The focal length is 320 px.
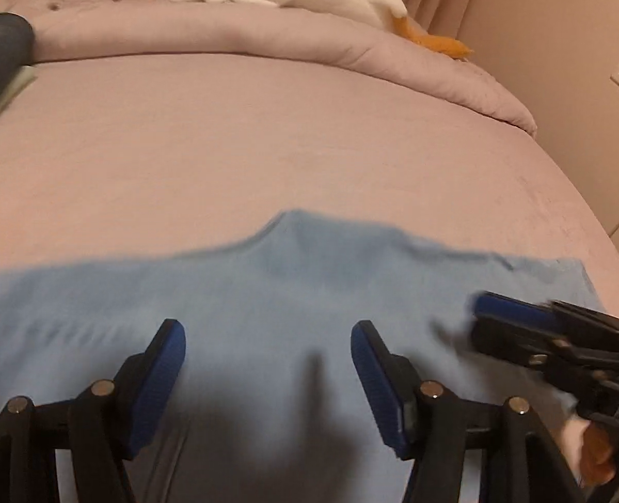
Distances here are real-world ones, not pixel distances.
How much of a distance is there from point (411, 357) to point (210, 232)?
0.146m

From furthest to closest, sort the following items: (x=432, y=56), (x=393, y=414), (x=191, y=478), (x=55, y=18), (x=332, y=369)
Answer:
(x=432, y=56) > (x=55, y=18) > (x=332, y=369) > (x=191, y=478) > (x=393, y=414)

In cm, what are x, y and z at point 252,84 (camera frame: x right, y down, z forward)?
(-6.6, -20.7, 35.0)

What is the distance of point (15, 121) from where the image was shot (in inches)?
7.97

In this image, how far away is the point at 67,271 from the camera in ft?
0.459

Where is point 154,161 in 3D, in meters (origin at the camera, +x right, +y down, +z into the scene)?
(-0.121, -0.071, 0.221)

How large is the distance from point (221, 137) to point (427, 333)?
23.0 centimetres

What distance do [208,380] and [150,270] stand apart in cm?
6.9

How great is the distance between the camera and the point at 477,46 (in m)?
1.096

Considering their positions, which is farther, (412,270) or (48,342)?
(412,270)

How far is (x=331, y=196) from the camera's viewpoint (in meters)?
0.254

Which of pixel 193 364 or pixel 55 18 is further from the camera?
pixel 55 18

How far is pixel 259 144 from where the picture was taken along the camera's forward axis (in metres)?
0.272

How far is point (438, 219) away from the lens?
0.918 feet

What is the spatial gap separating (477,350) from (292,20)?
52.3 centimetres

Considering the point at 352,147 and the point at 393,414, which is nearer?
the point at 393,414

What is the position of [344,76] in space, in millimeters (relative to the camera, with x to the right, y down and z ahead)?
(63, -279, 454)

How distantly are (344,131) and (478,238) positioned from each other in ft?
0.597

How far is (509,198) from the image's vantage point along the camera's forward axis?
1.213 feet

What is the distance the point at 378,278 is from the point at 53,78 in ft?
1.473

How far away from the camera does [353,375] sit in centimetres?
15.6

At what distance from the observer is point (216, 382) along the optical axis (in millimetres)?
132

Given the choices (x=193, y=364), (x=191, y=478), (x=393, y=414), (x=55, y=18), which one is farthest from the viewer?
(x=55, y=18)
